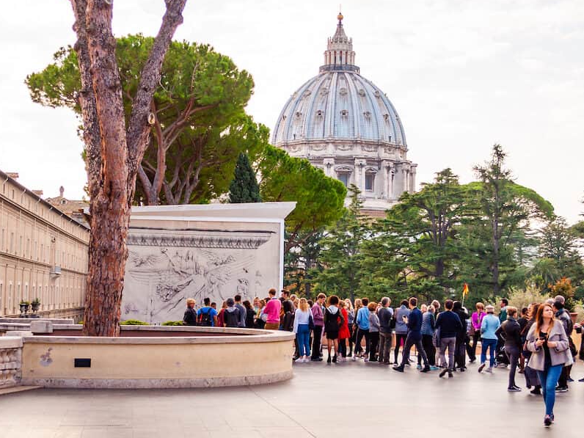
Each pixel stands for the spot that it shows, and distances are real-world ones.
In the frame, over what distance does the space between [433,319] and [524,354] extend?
2.37m

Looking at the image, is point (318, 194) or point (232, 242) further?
point (318, 194)

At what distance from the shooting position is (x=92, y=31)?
15358mm

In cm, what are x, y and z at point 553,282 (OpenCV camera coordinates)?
(1518, 370, 5842)

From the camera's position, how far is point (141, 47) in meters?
40.1

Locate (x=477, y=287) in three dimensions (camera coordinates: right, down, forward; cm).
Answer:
(1094, 401, 5921)

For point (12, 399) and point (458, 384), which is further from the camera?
point (458, 384)

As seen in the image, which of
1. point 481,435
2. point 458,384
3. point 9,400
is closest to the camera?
point 481,435

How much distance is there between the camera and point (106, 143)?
15104 millimetres

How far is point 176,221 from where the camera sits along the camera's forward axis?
97.0 feet

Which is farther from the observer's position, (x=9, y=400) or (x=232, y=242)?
(x=232, y=242)

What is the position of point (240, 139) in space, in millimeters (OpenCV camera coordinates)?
(-2422, -3745, 47102)

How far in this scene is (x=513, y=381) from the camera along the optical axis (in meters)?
15.0

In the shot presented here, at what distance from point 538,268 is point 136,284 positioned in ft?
116

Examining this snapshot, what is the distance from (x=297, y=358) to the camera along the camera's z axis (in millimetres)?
20708

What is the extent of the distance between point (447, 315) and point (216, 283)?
1314cm

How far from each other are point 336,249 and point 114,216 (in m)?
61.0

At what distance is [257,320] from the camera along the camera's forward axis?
2058 centimetres

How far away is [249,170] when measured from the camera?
44800 millimetres

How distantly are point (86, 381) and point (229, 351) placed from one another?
1.97 m

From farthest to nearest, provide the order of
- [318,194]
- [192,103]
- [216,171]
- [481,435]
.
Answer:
[318,194] → [216,171] → [192,103] → [481,435]

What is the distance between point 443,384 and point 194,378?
14.2 feet

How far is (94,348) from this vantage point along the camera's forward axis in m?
13.0
